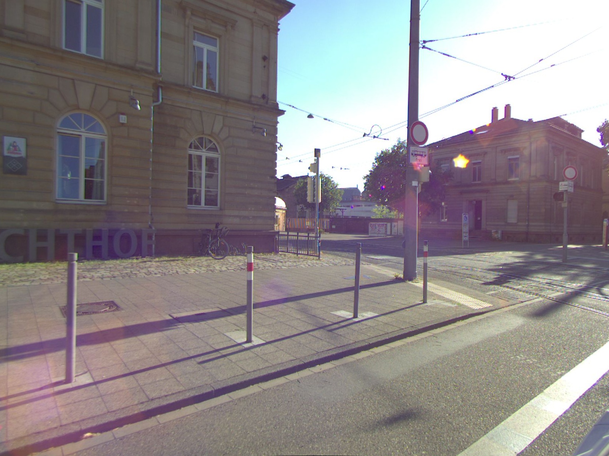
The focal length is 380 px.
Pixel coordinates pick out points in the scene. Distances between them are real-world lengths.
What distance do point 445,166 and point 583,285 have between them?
33.3m

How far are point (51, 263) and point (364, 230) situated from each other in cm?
4092

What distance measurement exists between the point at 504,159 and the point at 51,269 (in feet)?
120

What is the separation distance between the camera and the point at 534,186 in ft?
107

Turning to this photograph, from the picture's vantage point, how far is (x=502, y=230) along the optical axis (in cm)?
3461

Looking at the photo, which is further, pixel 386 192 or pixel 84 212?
pixel 386 192

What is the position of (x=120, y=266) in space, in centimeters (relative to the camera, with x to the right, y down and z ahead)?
(-494, 101, 1035)

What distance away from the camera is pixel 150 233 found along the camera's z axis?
1268 centimetres

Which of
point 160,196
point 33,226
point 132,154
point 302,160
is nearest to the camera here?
point 33,226

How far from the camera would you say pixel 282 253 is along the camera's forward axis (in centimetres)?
1593

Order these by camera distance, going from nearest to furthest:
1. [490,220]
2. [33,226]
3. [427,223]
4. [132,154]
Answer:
[33,226], [132,154], [490,220], [427,223]

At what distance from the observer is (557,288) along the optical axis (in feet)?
27.5

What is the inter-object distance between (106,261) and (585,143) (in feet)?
143

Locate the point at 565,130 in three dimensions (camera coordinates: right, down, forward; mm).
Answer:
(23299, -8352, 32941)

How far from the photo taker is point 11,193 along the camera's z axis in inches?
418

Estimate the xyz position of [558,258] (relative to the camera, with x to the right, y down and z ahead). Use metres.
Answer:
(11.22, 1.31, 16.36)

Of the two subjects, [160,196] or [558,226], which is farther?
[558,226]

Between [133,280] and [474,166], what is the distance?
3672 centimetres

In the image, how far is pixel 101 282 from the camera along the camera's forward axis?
26.0ft

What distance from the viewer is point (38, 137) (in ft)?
35.9

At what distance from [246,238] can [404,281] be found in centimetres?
805

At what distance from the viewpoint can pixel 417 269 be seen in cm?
1177

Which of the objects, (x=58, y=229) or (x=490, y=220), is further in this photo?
(x=490, y=220)
